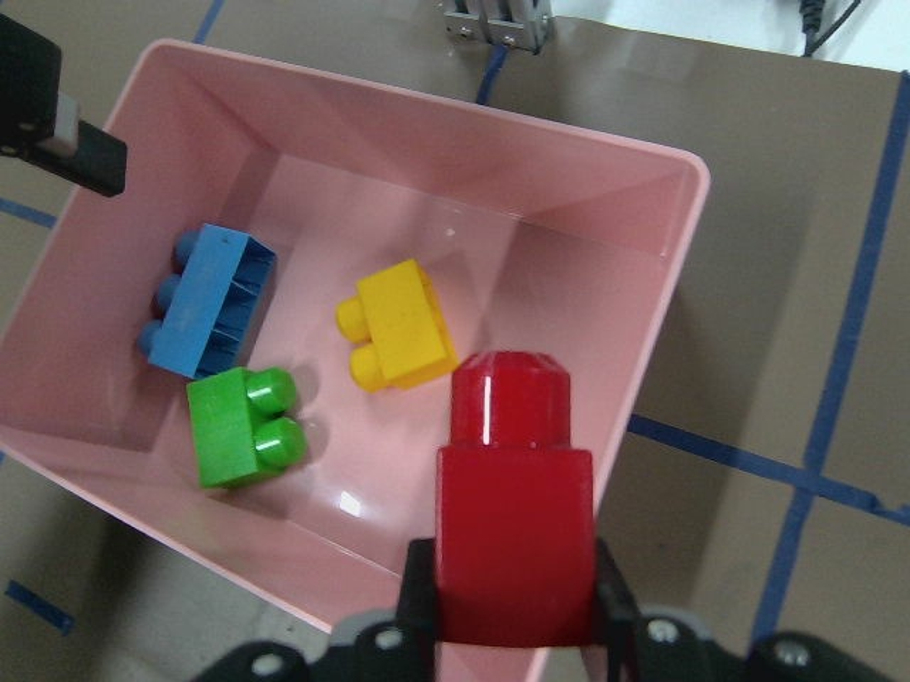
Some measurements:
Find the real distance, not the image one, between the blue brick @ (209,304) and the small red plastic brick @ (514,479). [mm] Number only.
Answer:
323
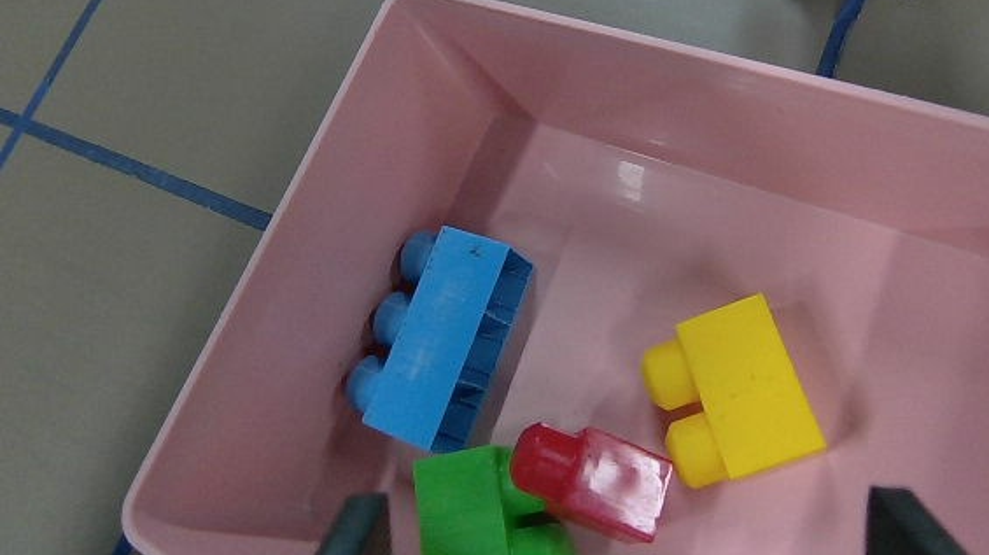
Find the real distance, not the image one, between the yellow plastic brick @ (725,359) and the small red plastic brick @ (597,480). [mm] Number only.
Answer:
67
